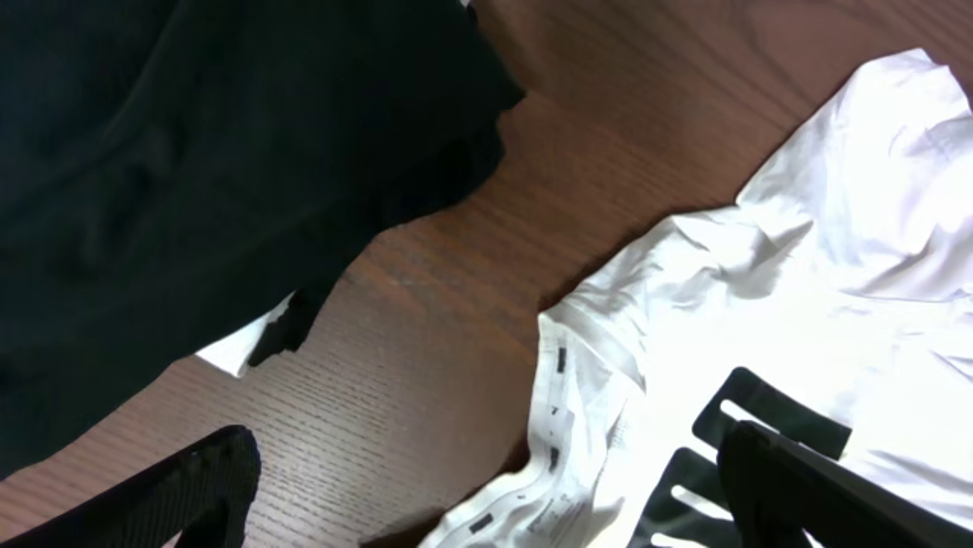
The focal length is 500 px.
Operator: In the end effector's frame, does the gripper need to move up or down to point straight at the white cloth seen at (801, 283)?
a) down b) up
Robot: a
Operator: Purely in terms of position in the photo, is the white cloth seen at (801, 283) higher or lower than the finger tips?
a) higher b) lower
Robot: a
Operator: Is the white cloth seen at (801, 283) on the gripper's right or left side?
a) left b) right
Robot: b
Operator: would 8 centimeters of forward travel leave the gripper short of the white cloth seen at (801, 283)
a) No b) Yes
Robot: b
